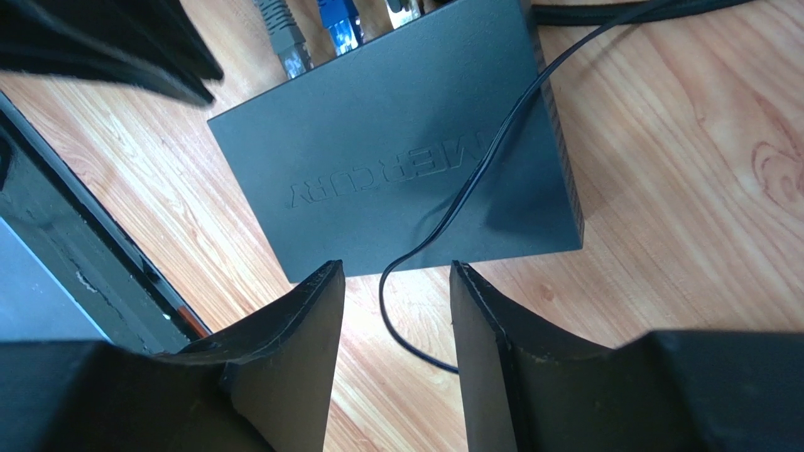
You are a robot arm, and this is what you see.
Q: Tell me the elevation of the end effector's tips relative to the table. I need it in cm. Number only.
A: 6.2
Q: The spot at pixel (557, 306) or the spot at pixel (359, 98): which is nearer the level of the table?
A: spot at pixel (557, 306)
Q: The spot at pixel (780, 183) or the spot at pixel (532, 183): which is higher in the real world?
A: spot at pixel (532, 183)
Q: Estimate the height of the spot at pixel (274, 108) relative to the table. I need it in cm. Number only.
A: 2.9
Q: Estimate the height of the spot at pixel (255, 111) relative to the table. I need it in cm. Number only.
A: 3.0
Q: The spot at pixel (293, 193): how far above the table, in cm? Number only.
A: 2.8
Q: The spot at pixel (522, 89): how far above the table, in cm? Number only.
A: 3.1
